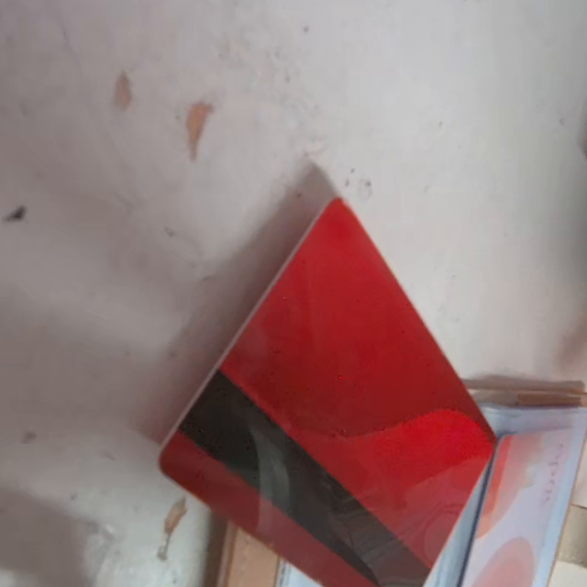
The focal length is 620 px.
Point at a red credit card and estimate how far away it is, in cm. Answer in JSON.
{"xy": [334, 440], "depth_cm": 12.0}
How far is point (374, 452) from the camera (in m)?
0.129
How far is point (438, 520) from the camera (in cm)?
15.0
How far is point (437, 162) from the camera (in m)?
0.134
